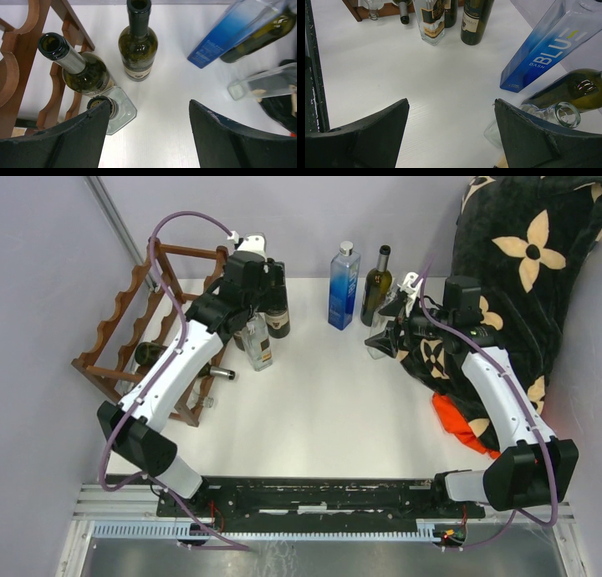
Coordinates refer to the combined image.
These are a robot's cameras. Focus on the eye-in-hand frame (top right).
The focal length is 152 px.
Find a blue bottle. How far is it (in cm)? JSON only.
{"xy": [543, 49], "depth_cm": 26.3}
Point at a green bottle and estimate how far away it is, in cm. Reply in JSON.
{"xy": [574, 87], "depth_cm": 25.2}
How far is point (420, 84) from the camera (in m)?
0.443
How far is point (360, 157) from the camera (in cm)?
7.2
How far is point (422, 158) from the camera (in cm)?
36.9
